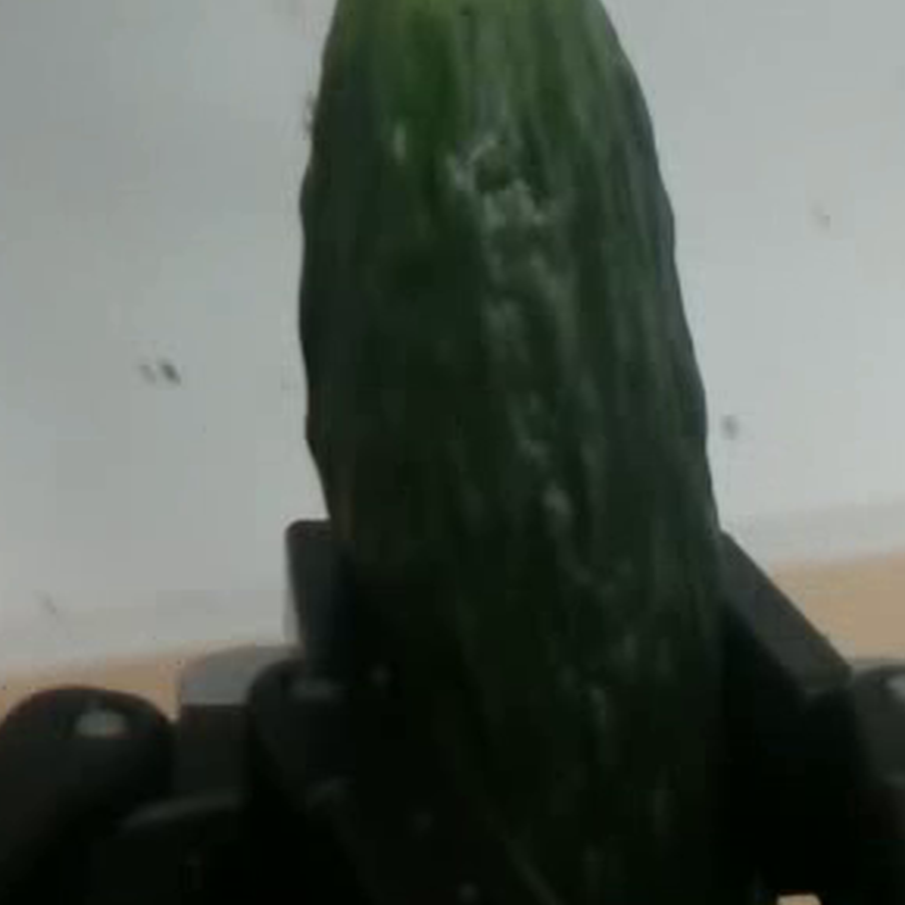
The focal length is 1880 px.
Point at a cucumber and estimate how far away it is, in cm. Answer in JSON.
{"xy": [507, 397], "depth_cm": 14.0}
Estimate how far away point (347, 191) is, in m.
0.15
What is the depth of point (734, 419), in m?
0.40
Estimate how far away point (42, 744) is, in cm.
12.8
